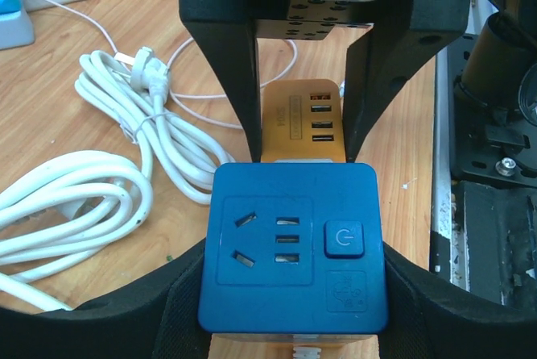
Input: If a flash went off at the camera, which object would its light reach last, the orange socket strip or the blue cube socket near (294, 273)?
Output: the orange socket strip
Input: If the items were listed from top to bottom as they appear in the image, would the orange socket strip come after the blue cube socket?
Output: no
